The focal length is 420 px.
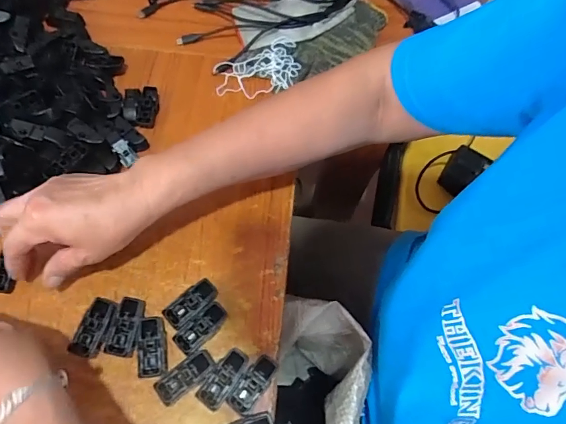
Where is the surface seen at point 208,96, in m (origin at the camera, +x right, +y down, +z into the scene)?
(-0.089, -0.139, 0.504)

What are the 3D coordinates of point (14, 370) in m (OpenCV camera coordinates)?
(-0.171, 0.101, 0.262)

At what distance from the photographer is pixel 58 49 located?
47.7 cm

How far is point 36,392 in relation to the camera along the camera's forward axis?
0.259 m

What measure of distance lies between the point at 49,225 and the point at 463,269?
302 mm

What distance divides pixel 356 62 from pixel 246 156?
127 millimetres

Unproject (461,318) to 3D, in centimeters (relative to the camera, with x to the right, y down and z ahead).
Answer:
(11.9, 7.1, 29.1)

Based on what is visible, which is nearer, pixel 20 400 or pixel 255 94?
pixel 20 400

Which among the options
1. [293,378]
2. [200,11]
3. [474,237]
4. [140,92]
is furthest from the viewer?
[293,378]

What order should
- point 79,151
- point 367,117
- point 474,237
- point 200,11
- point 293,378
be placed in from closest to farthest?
point 474,237 → point 367,117 → point 79,151 → point 200,11 → point 293,378

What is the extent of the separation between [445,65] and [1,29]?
18.59 inches

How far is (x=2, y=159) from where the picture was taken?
0.386 metres

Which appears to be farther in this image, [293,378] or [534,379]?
[293,378]

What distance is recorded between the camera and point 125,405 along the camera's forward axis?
13.90 inches

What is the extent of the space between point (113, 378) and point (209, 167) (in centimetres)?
20.0

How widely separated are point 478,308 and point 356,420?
18.0 centimetres

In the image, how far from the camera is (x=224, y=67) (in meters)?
0.512

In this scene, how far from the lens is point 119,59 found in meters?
0.490

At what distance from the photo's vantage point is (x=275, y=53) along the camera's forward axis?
51.5 cm

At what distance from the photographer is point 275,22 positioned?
0.533 meters

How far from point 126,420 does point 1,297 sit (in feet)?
0.536

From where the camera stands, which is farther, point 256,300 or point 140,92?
point 140,92

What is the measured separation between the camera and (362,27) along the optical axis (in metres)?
0.548
